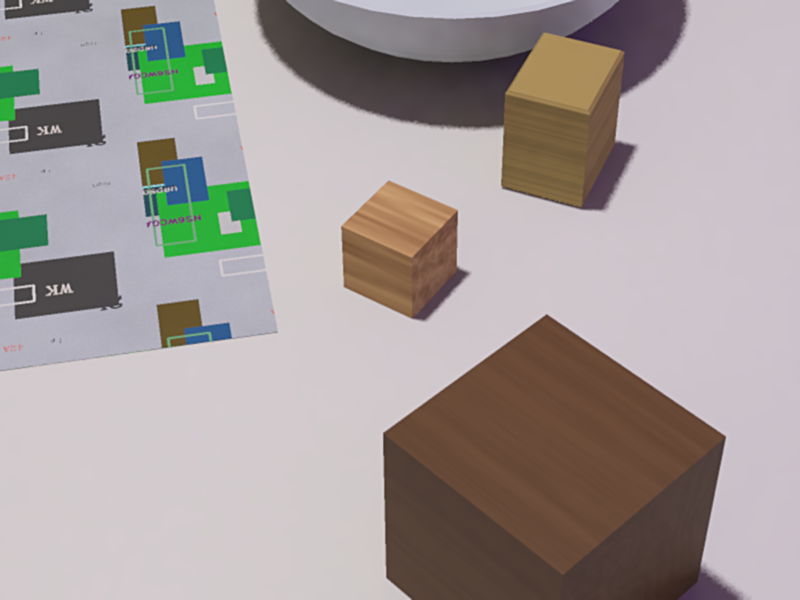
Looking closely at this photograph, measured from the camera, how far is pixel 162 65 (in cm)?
59.4

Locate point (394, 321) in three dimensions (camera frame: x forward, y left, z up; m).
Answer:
(0.501, 0.002, -0.007)

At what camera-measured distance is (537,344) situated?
41.3 centimetres

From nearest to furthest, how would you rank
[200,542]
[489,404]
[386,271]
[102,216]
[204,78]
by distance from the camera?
1. [489,404]
2. [200,542]
3. [386,271]
4. [102,216]
5. [204,78]

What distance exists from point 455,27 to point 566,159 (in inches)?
2.28

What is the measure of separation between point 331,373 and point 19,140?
6.10 inches

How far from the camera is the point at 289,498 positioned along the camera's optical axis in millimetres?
452

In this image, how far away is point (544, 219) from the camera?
534 millimetres

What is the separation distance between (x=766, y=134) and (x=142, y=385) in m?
0.23

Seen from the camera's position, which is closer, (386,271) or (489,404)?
(489,404)

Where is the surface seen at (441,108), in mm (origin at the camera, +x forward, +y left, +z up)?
(576, -14, 67)

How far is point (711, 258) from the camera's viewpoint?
52.0cm

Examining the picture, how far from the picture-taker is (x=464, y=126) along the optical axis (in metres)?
0.57

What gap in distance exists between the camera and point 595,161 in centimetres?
53.7

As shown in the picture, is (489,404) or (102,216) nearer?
(489,404)

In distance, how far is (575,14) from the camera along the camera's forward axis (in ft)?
1.81

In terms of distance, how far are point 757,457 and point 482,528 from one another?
4.53 inches

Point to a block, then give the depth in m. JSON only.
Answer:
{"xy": [561, 119], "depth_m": 0.515}
